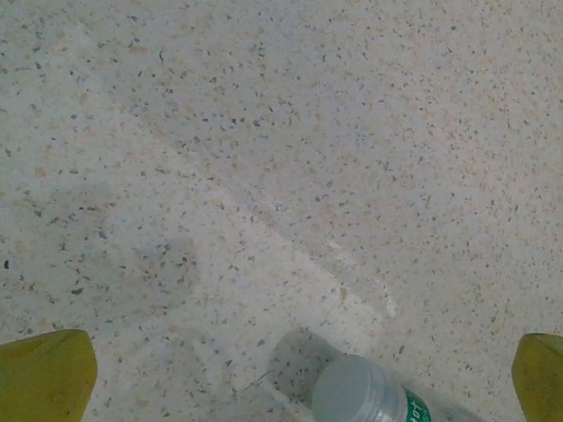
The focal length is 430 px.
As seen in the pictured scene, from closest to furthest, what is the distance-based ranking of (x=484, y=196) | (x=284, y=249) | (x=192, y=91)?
1. (x=192, y=91)
2. (x=284, y=249)
3. (x=484, y=196)

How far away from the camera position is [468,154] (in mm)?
289

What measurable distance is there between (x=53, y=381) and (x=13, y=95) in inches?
5.48

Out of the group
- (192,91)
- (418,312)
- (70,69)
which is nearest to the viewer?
(70,69)

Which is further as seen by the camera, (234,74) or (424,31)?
(424,31)

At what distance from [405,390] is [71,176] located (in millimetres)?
188

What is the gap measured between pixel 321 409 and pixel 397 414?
0.036m

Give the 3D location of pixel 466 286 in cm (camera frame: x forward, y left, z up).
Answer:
(28.8, -12.6, -5.2)

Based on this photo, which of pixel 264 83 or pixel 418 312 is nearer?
pixel 264 83

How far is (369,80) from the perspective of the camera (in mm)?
252

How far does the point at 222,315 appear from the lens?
214 millimetres

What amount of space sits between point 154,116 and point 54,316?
0.319 feet

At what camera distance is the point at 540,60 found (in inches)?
12.74

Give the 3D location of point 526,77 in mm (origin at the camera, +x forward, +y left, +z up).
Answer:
(316, -189, 103)

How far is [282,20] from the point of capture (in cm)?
22.7

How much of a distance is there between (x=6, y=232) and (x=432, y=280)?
0.234m

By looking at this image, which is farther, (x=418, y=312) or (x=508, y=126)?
(x=508, y=126)

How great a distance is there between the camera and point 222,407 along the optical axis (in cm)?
21.5

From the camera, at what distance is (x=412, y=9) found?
0.266m

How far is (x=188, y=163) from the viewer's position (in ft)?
0.677

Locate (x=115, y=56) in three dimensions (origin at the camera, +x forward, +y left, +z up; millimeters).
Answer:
(192, 75, 70)

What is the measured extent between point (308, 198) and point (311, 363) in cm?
9.1

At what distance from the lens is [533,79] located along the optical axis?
0.320 meters
